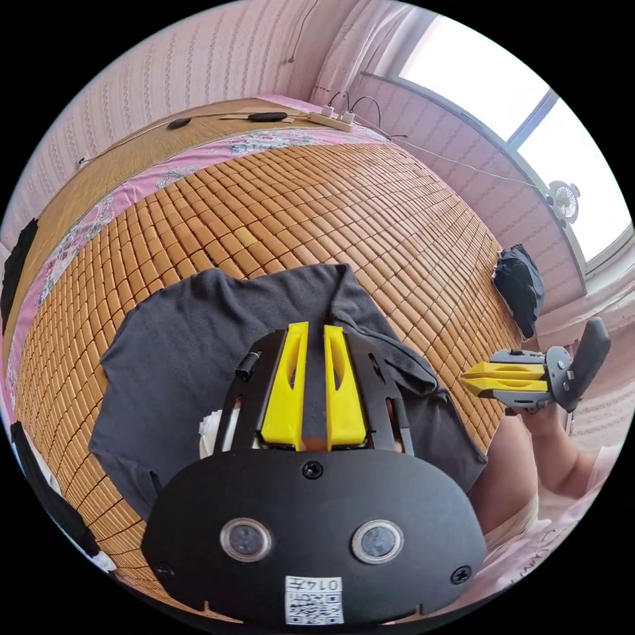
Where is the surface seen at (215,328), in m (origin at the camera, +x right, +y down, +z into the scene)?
(-0.122, 0.005, 0.199)

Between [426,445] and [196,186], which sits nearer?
[426,445]

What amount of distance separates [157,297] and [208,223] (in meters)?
0.141

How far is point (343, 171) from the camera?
1.234ft

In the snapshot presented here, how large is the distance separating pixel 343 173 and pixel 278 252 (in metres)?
0.317

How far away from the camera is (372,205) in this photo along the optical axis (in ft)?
1.154

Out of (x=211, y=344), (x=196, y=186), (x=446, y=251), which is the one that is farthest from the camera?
(x=446, y=251)

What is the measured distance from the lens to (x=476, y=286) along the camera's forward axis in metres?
0.368

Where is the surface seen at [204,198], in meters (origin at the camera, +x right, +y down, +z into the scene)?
(-0.213, -0.231, 0.259)

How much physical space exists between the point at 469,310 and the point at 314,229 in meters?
0.361

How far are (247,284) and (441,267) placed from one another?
0.385m

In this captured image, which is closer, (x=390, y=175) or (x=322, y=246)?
(x=322, y=246)

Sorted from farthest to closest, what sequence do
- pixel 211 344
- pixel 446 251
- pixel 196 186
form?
pixel 446 251 > pixel 196 186 > pixel 211 344

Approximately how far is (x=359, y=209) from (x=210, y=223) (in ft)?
0.926

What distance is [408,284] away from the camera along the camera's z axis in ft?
0.987

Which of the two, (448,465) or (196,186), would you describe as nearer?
(448,465)

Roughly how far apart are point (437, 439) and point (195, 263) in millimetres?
435

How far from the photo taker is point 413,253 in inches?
13.07

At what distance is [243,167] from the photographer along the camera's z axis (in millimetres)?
308

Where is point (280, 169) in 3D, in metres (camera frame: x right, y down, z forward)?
(-0.090, -0.347, 0.330)

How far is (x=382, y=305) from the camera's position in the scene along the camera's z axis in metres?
0.272

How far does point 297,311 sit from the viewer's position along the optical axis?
23.0 centimetres

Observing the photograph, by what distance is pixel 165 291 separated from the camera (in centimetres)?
19.4
